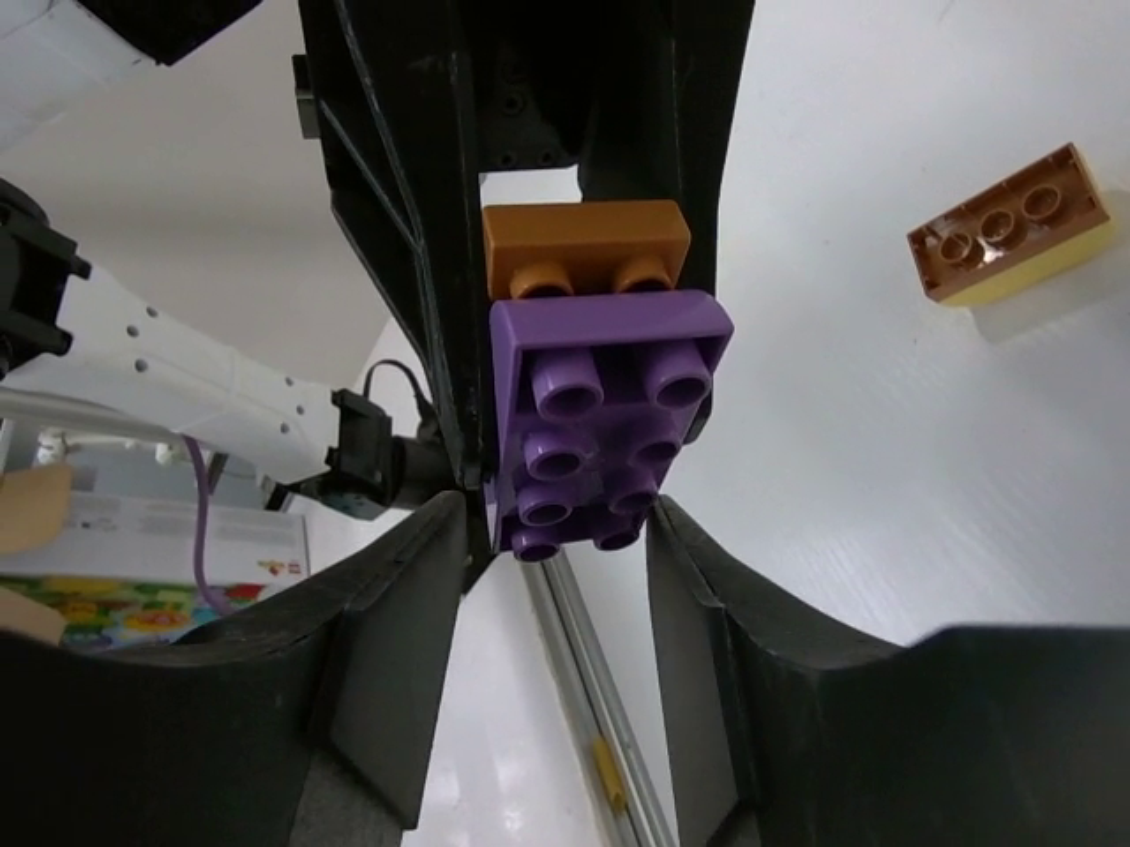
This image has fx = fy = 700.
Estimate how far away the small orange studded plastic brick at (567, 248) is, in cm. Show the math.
True size: about 3.1 cm
Edge pixels: (485, 253), (690, 241)
Apparent size = sqrt((690 - 485)^2 + (253 - 241)^2) = 205 px
Distance from the camera = focal length * true size / apparent size = 700 * 3.1 / 205 = 10.6 cm
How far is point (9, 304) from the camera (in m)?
0.323
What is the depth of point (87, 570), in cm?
71.4
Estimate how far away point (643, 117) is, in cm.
12.2
